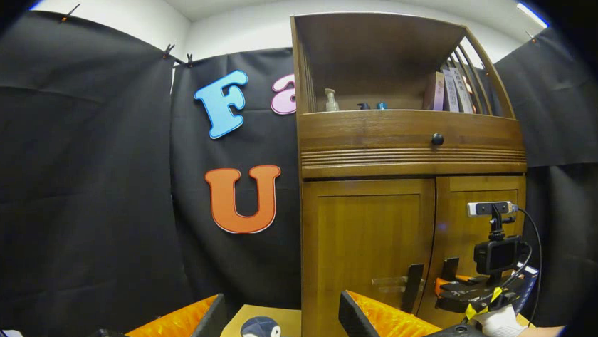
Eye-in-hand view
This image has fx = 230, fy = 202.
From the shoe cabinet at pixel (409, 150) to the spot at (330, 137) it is 15.5 cm.
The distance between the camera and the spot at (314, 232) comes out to 42.0 cm.
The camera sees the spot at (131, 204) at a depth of 58.8 cm.
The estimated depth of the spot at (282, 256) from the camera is 79.9 cm.
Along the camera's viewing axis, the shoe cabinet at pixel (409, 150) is 40.0 cm out.
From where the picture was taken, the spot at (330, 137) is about 43.1 cm away.
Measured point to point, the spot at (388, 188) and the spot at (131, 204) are 74.0 cm apart.
